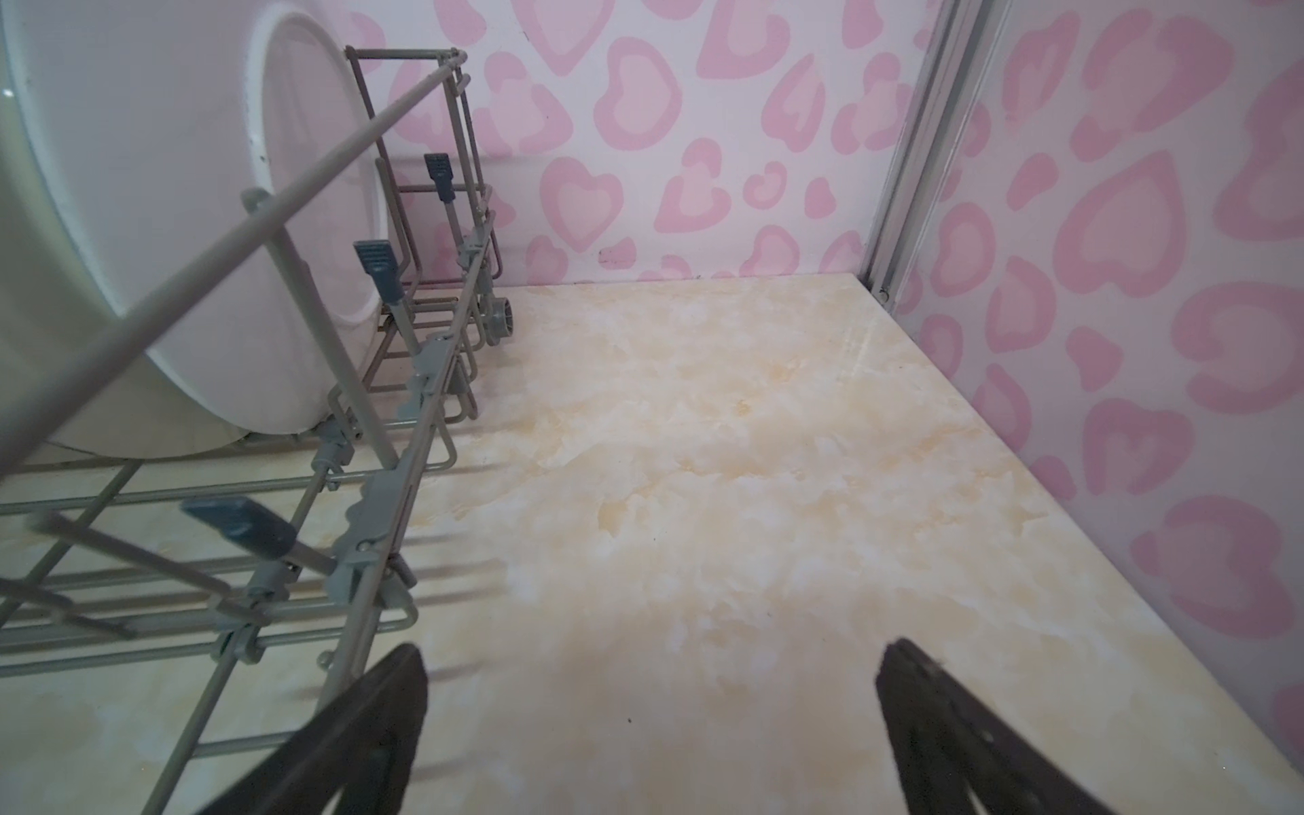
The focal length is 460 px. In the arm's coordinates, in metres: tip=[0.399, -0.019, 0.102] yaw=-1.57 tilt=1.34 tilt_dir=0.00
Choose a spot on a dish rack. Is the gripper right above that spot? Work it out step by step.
Dish rack: at (355, 601)
Going straight down, the gripper lands at: (646, 794)
Gap right in the image ≈ -0.076 m
Gap up in the image ≈ 0.022 m
Image right, in the arm's axes = (cos(yaw), sin(yaw)) = (cos(-1.57), sin(-1.57)) = (0.001, -1.000)
Image up, in the arm's axes = (-sin(yaw), cos(yaw)) = (1.000, 0.001)
Move = gap right · image right + gap up · image up = -0.076 · (0.001, -1.000) + 0.022 · (1.000, 0.001) = (0.022, 0.076) m
Target = tip + move = (0.399, -0.019) + (0.022, 0.076) = (0.421, 0.057) m
Distance to move = √(0.022² + 0.076²) = 0.079 m
Lined up (within 0.02 m)? 0.079 ≥ 0.02, so no
